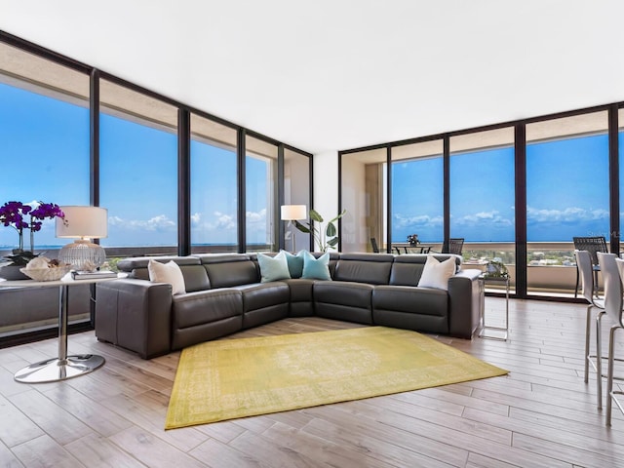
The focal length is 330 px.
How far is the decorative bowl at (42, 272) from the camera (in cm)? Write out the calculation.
Edge pixels: (21, 272), (70, 269)
Physical size ≈ 32.9 cm
Apparent size = √((70 - 21)² + (272 - 269)²) = 49 px
Distance from the camera = focal length · physical size / apparent size = 330 · 32.9 / 49 = 221.6 cm
